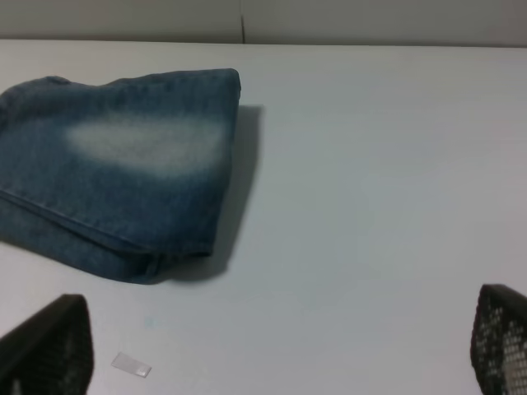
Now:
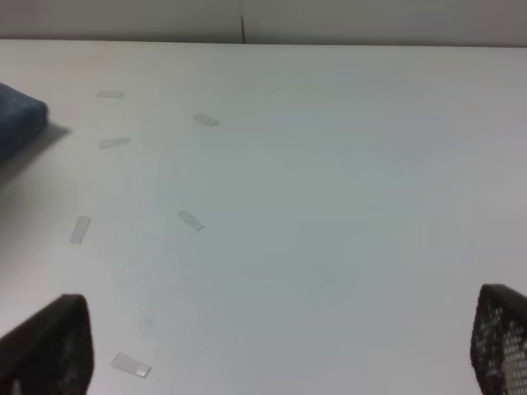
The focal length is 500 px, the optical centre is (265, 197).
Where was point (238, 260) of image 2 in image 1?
[238, 260]
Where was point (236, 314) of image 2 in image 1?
[236, 314]
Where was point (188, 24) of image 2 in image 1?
[187, 24]
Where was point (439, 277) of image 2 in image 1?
[438, 277]
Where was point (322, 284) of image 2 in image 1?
[321, 284]
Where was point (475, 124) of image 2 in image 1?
[474, 124]
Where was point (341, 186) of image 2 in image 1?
[340, 186]
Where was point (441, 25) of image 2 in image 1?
[441, 25]
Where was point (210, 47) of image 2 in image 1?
[210, 47]
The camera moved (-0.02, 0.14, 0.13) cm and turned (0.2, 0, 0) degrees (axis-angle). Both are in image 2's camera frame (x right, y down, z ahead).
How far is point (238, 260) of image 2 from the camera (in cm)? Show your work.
Match in image 1: (238, 260)
Lens distortion: small
Without the rotation = (238, 260) rotated by (-0.2, 0, 0) degrees = (238, 262)
Parallax in y = 262 - 260 = 2 px, too small to triangulate
Depth by eye: about 44.2 cm
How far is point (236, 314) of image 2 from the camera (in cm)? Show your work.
Match in image 1: (236, 314)
Lens distortion: small
Without the rotation = (236, 314) rotated by (-0.2, 0, 0) degrees = (236, 316)
Parallax in y = 316 - 314 = 2 px, too small to triangulate
Depth by eye: about 40.7 cm
